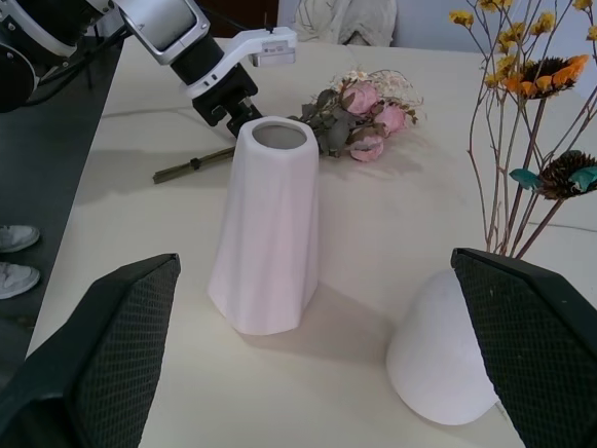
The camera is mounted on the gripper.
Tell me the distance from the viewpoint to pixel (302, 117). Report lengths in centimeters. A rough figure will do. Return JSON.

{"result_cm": 47}

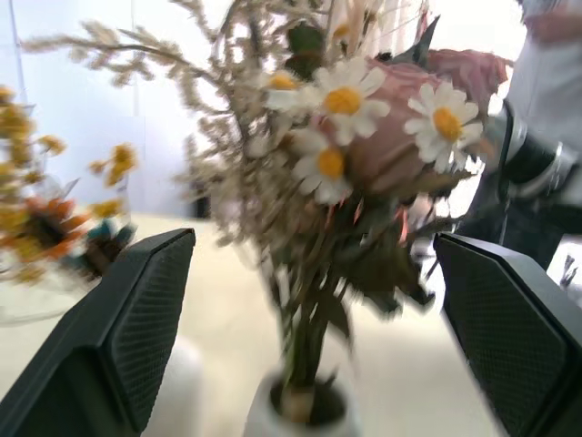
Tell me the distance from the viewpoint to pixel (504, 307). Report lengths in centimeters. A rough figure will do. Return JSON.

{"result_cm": 7}

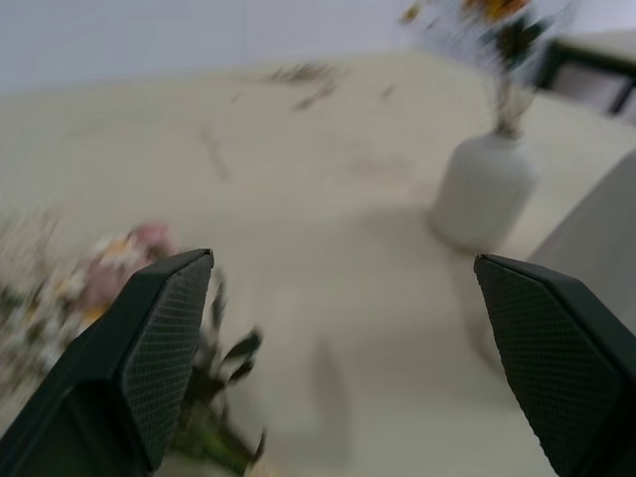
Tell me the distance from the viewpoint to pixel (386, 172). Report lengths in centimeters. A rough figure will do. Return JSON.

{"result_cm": 46}

